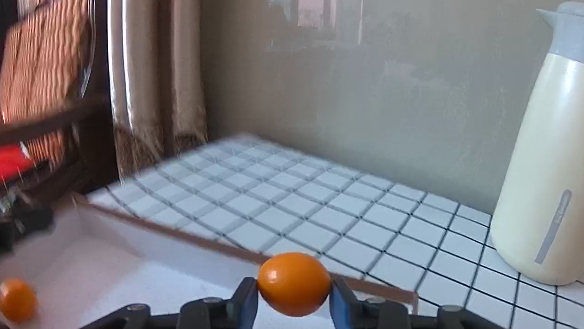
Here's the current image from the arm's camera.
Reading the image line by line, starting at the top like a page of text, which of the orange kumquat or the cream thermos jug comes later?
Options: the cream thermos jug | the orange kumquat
the orange kumquat
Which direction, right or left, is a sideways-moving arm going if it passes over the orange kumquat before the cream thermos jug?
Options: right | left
right
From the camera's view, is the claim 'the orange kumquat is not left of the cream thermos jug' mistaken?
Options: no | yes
yes
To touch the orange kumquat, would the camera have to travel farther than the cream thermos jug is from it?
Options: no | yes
no
